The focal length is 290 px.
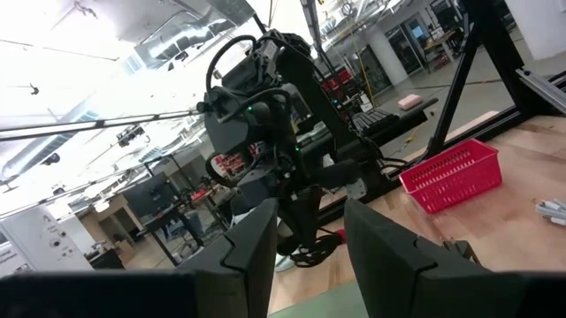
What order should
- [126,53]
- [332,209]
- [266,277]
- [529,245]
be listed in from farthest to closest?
[126,53] > [332,209] > [529,245] > [266,277]

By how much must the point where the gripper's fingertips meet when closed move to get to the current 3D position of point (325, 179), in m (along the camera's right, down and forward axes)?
(0.048, 0.007, 0.304)

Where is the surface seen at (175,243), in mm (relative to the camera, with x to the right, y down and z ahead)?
(-1446, 1074, 3752)

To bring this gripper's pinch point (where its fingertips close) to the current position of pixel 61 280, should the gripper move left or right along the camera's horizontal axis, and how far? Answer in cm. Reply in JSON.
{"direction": "left", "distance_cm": 3.7}

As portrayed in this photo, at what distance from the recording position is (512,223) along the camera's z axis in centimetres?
41.3

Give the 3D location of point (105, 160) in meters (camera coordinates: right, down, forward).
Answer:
(-2.771, -0.022, 4.380)

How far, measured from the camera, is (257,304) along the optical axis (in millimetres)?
67

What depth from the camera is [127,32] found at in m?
3.145

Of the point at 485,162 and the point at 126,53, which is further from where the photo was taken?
the point at 126,53

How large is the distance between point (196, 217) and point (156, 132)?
1.688 m

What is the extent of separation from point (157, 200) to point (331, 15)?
3669 mm

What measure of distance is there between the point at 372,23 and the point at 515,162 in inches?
173.32

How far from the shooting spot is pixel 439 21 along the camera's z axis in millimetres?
4345

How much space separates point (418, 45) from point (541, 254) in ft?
15.701

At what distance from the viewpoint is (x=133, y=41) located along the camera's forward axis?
3318mm

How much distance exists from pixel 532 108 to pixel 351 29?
4.151 meters

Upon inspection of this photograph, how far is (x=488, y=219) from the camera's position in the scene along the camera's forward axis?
448 mm

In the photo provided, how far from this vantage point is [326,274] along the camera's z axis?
592 millimetres

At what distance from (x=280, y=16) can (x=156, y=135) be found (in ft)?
8.670

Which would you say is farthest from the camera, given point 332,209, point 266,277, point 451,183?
point 332,209

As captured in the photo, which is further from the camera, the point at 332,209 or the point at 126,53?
the point at 126,53

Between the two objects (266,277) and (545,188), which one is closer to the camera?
(266,277)

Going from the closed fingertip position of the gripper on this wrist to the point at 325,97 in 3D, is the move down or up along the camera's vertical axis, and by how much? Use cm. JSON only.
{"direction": "up", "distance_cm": 15.7}

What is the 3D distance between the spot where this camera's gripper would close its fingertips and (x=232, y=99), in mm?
270

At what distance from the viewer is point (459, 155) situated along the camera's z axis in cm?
58.0

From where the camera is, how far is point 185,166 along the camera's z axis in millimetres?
4598

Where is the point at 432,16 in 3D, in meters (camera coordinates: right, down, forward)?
(2.255, -2.227, 4.336)
